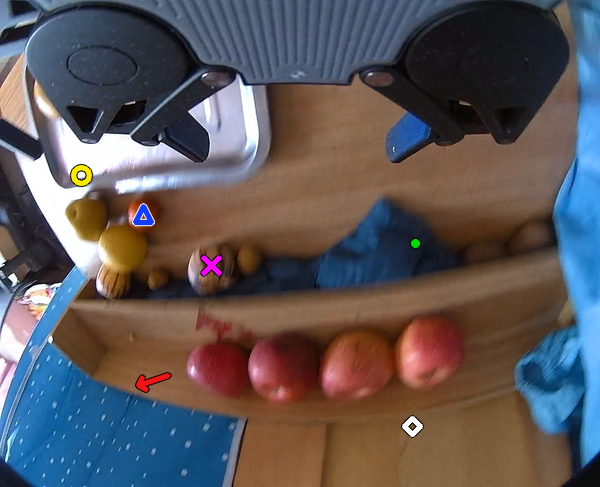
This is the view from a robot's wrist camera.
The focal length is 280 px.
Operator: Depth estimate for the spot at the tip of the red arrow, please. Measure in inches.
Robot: Roughly 11.7 inches.
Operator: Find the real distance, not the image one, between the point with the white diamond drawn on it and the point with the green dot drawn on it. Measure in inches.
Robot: Roughly 7.3 inches.
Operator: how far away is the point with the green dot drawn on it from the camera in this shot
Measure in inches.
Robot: Roughly 8.9 inches.
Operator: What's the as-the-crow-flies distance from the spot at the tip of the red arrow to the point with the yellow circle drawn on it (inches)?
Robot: Roughly 11.4 inches.
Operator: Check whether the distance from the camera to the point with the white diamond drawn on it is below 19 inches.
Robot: Yes.
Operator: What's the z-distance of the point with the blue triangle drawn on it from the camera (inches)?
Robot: Roughly 9.9 inches.
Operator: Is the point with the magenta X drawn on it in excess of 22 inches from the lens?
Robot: No.
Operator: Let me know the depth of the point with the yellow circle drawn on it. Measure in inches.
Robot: Roughly 10.0 inches.
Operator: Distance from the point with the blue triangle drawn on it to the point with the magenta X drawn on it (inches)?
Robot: Roughly 3.5 inches.
